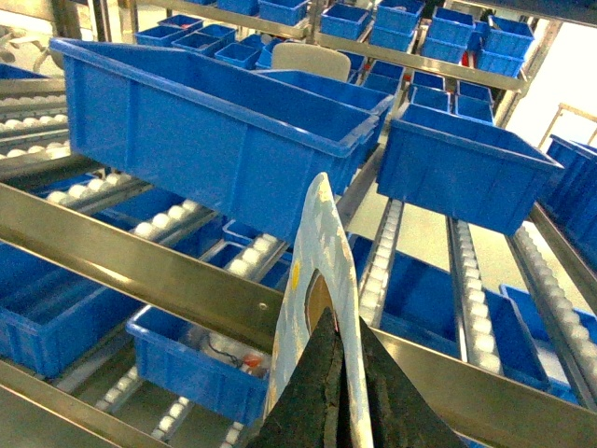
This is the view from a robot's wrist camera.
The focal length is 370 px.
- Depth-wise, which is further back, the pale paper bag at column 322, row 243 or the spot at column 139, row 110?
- The spot at column 139, row 110
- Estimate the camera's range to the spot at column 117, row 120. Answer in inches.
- 22.7in
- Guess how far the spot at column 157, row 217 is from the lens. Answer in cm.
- 56.5cm
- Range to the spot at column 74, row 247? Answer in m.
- 0.490m
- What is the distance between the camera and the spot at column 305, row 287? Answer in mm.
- 130mm
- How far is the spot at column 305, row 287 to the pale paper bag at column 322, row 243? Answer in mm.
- 24mm
